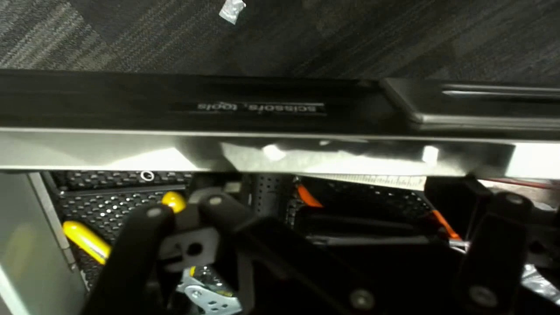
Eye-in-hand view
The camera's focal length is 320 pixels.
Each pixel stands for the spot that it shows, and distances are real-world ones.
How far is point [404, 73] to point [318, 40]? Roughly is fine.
Roughly 13 inches
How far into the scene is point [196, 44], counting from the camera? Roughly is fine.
Roughly 44 inches
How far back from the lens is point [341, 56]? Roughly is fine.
Roughly 44 inches
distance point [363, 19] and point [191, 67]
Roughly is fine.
Roughly 24 inches
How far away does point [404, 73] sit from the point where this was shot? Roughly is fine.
Roughly 45 inches
